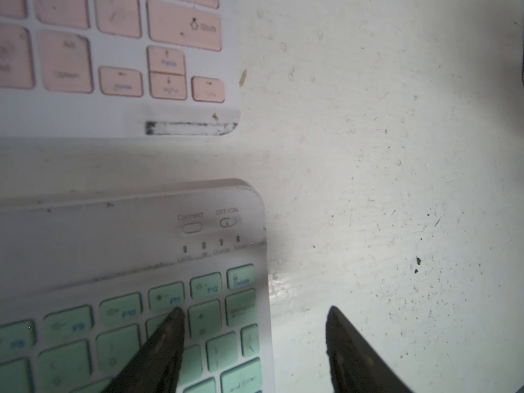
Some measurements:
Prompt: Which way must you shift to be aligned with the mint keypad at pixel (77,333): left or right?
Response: left

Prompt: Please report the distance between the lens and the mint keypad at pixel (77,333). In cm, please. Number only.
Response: 7

